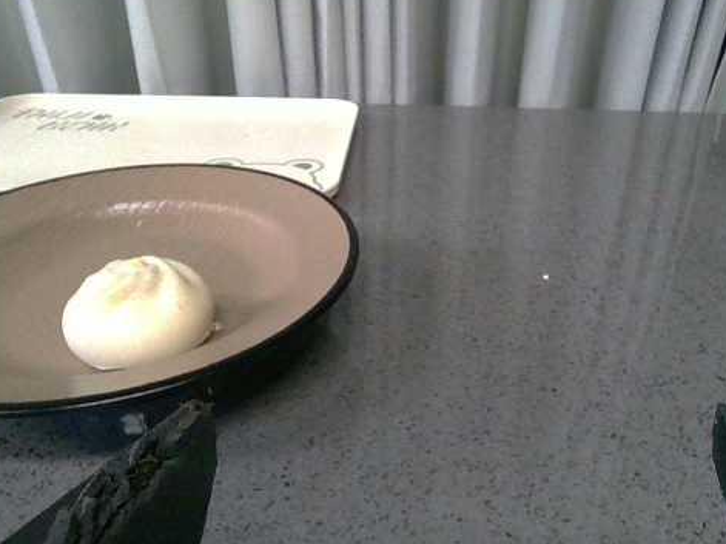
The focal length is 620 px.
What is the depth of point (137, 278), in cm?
24.0
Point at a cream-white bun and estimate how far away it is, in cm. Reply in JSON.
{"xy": [142, 310], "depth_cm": 23.4}
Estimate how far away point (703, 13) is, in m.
0.66
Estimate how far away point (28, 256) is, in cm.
32.0
